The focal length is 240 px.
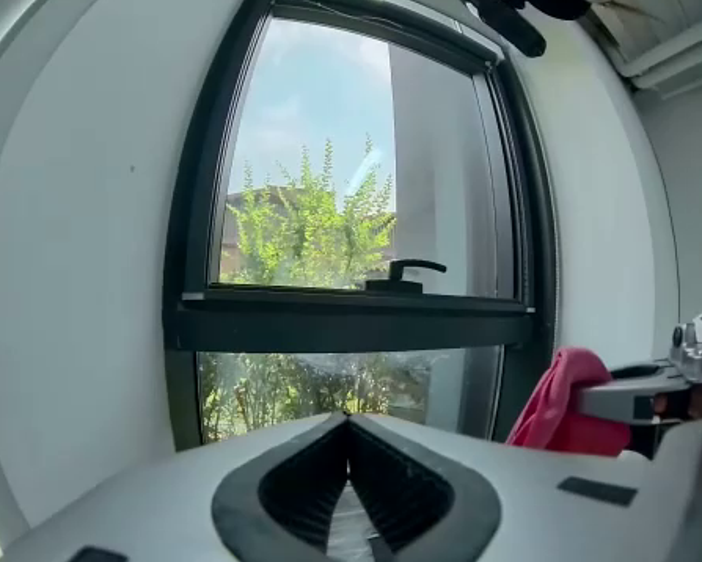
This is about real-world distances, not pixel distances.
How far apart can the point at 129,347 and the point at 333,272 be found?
1.140 feet

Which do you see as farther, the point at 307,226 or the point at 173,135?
the point at 307,226

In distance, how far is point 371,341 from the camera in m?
0.378

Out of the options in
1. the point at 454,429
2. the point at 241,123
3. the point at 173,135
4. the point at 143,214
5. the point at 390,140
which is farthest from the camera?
the point at 454,429

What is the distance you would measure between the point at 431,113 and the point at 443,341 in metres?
0.638

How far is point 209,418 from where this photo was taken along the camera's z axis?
0.383 meters

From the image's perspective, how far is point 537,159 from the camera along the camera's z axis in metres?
0.488

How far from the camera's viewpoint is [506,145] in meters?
0.532

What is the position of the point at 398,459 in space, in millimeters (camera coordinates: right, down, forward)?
(15, 56, 63)

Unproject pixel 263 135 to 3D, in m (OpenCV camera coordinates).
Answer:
(-0.175, -0.297, 0.424)

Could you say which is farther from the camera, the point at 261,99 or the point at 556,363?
the point at 261,99

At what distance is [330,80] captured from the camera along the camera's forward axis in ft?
1.568

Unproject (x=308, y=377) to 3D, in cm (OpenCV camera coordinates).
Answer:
(-9.4, 21.5, 49.6)

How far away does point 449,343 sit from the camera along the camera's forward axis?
42.8 cm

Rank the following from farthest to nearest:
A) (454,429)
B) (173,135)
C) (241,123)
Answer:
(454,429) > (241,123) > (173,135)

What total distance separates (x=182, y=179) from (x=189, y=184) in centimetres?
1.3

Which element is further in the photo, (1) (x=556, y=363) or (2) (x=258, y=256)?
(2) (x=258, y=256)

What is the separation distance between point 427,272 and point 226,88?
51.1cm

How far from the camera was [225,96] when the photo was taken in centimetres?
31.7

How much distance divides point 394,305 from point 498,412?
1.645 feet

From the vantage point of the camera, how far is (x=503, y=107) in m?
0.526

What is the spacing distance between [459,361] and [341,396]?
1.393 feet

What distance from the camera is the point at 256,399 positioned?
1.441 ft
